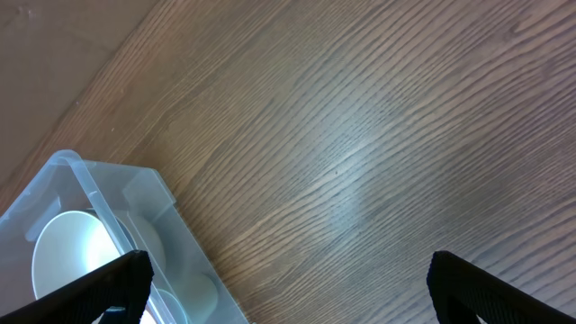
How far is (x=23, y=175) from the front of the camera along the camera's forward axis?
0.564 metres

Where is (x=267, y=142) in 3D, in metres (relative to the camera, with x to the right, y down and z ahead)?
(-0.024, -0.024, 0.394)

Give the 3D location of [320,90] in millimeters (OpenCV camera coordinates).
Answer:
(45, -89, 372)

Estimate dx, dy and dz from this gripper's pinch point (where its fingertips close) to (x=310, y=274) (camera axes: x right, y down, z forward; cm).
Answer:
(3.3, 10.9, 27.5)

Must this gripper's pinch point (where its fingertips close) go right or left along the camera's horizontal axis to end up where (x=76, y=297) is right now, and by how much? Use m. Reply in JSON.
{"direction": "left", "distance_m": 0.046}

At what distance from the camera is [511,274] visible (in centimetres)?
30.0

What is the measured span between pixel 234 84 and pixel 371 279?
12.27 inches

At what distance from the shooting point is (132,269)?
85 millimetres

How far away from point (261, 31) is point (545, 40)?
0.321 m

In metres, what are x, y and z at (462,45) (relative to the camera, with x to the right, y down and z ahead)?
(0.195, -0.127, 0.319)

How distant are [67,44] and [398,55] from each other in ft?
1.553

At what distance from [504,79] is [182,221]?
1.456ft

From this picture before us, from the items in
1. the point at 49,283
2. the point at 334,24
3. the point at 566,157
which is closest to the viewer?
the point at 566,157

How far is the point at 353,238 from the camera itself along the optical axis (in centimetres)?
35.4

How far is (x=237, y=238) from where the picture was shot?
0.406 meters

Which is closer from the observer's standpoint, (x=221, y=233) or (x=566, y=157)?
(x=566, y=157)

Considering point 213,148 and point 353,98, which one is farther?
point 213,148

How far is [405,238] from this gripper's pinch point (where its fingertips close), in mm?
282

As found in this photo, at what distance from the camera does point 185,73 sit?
0.441m

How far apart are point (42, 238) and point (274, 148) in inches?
13.49

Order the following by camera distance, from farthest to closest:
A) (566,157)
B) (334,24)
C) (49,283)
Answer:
(49,283), (334,24), (566,157)

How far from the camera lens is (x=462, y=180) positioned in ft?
1.038

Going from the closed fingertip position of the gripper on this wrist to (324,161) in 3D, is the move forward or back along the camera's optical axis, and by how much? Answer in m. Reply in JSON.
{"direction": "forward", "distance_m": 0.273}

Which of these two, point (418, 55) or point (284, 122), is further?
point (284, 122)

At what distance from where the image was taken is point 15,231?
0.394 metres

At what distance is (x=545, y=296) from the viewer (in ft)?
0.951

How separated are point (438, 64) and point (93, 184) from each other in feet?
1.335
